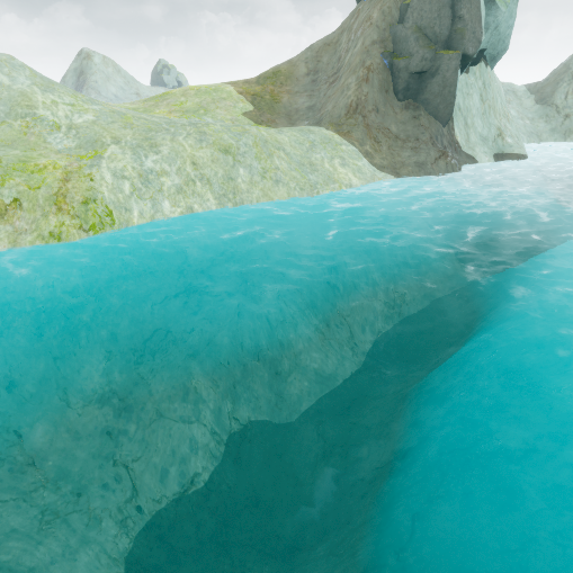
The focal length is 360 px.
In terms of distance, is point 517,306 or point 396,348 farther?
point 396,348

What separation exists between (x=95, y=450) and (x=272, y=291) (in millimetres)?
8430

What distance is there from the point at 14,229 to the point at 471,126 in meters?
34.5

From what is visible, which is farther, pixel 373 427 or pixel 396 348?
pixel 396 348

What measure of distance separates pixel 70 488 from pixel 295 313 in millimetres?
9600

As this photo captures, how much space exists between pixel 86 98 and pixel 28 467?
63.4ft

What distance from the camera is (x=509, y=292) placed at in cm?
1625

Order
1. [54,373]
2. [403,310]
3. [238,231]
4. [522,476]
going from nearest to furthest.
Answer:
1. [522,476]
2. [54,373]
3. [238,231]
4. [403,310]

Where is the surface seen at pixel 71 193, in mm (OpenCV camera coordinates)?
(-9292, -4051, 14788)

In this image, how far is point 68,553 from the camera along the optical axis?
30.9 ft

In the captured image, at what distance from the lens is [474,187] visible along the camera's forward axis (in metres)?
28.1

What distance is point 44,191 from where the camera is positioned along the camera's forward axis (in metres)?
14.4

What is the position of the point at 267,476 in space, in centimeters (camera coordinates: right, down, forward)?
(-74, 689, 1371)

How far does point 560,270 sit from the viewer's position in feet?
45.3

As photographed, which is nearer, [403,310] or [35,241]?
[35,241]

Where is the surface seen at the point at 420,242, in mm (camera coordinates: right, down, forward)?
(7933, -2693, 21810)

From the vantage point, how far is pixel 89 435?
11.7m

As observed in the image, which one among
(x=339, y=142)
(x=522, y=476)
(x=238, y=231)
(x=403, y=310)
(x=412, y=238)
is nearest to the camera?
(x=522, y=476)

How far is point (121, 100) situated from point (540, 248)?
198 feet

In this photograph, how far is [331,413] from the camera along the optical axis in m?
14.5

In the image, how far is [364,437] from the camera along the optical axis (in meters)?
12.8

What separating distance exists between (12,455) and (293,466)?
8.90 metres

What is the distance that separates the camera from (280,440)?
14106 millimetres
